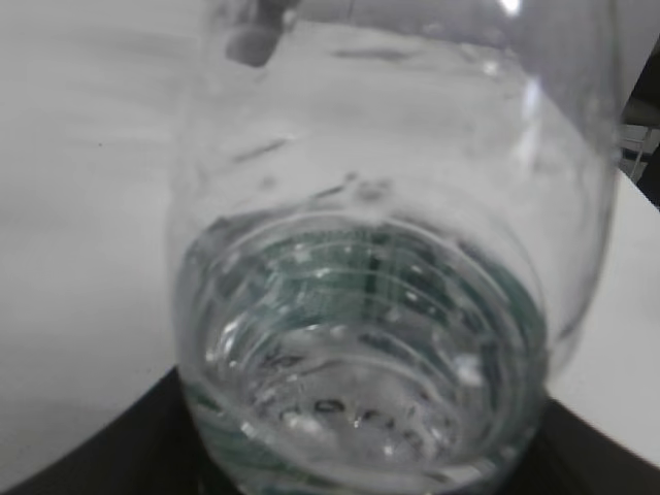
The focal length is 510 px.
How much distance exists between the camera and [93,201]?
9.26 inches

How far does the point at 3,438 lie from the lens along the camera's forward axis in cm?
14.1

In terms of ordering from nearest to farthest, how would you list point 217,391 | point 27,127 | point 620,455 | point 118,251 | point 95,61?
point 620,455 < point 217,391 < point 118,251 < point 27,127 < point 95,61

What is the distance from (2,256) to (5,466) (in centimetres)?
9.2

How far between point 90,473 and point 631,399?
0.185 meters

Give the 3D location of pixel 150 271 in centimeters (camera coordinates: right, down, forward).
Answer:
(-7.2, 1.6, 20.3)

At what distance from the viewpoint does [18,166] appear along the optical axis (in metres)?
0.249

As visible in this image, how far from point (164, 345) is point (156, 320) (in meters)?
0.013

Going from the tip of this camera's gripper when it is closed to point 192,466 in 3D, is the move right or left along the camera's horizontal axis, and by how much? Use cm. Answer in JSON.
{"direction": "left", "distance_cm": 2.8}

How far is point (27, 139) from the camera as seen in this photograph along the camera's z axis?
271mm

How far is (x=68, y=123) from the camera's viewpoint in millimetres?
292

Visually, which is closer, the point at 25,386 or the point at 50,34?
the point at 25,386

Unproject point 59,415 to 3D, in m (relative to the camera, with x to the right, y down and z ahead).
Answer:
(-0.079, 0.054, 0.149)

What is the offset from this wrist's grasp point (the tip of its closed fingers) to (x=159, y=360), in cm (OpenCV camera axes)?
(-5.9, 0.8, 4.9)

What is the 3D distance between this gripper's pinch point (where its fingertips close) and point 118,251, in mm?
131

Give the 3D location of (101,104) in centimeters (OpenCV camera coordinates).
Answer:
(-14.2, -7.9, 31.9)

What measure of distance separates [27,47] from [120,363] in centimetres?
31.1

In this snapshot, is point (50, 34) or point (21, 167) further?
point (50, 34)

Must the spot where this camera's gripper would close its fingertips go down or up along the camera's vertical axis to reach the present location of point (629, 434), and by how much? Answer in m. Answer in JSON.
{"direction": "down", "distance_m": 0.033}

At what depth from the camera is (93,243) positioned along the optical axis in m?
0.212

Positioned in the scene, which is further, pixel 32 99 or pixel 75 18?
pixel 75 18

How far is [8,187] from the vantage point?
0.235 meters

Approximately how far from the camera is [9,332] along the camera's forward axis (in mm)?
170

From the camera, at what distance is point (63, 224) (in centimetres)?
21.9

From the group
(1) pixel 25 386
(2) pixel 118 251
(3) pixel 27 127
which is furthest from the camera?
(3) pixel 27 127

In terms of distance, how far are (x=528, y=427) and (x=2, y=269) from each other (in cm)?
19.1

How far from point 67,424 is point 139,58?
0.318 meters
